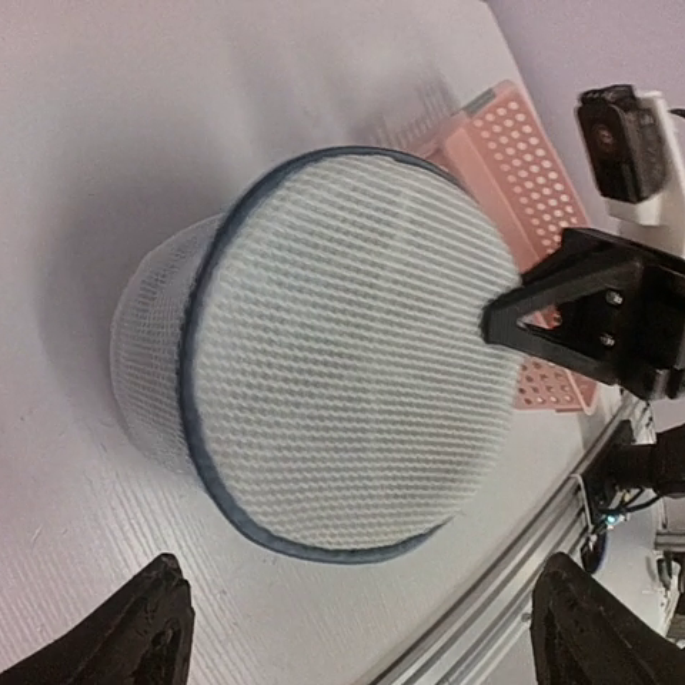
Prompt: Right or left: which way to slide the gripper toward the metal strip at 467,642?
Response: I'm going with right.

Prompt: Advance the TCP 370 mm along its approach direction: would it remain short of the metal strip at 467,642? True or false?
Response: False.

